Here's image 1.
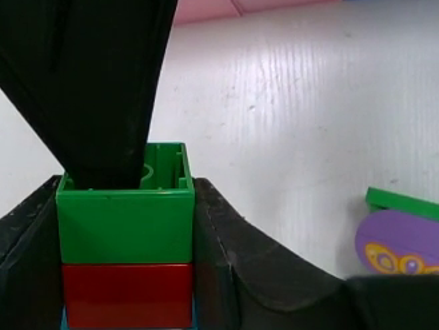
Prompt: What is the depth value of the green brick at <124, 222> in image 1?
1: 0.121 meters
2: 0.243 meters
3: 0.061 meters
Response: 1

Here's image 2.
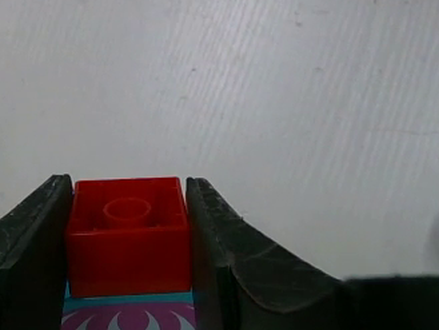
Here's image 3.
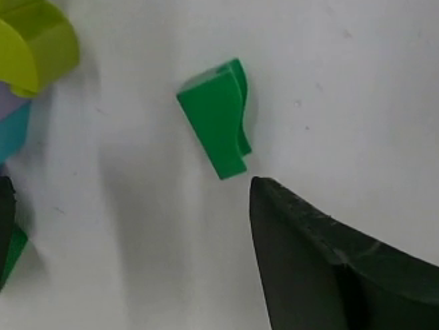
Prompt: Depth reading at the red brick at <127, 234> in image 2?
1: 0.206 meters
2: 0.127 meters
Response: 2

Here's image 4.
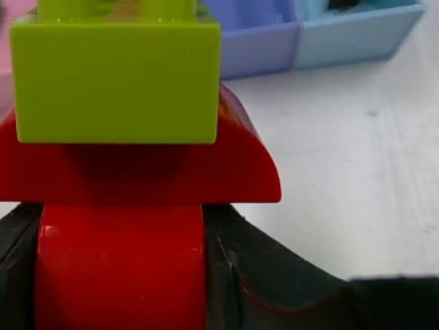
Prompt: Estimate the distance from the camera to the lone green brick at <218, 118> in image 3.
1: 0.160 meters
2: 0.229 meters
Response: 1

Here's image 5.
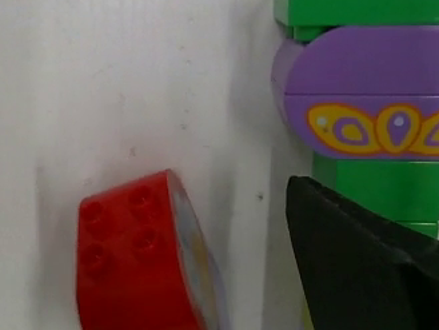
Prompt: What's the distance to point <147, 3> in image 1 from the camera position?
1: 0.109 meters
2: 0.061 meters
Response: 1

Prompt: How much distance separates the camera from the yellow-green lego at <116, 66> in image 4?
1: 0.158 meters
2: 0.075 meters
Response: 2

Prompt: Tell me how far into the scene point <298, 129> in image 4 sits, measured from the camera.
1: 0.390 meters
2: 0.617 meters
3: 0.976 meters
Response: 1

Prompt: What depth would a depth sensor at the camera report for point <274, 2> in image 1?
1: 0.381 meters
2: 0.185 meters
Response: 1

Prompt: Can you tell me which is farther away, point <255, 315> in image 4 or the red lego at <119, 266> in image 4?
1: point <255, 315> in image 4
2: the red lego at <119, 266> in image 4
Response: 2

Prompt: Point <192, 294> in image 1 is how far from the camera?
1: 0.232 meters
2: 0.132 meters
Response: 2

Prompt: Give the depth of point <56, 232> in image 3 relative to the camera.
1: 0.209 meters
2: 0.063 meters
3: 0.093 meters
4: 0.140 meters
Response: 1

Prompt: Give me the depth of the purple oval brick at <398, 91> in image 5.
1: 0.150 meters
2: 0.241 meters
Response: 1

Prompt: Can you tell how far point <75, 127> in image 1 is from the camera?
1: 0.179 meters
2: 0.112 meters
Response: 2

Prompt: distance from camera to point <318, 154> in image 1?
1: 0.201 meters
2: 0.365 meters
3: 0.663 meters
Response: 2

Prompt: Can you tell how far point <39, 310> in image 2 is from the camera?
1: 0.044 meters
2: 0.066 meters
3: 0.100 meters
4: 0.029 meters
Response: 3

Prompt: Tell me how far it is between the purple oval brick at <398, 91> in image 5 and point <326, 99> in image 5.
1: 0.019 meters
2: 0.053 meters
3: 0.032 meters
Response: 1

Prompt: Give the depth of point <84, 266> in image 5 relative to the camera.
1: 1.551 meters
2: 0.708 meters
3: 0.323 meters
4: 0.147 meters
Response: 4

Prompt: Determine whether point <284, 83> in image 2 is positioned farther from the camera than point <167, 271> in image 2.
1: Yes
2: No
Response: 1

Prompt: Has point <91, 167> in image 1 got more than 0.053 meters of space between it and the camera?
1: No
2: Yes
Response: 2

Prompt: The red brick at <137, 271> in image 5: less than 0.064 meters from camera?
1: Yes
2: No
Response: 2

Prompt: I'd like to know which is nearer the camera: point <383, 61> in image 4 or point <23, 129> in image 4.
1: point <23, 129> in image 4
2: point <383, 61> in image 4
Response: 1

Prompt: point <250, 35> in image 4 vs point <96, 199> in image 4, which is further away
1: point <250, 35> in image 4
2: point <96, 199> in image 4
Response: 1

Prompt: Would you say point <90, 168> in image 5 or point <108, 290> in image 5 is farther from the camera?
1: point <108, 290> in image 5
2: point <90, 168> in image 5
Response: 2

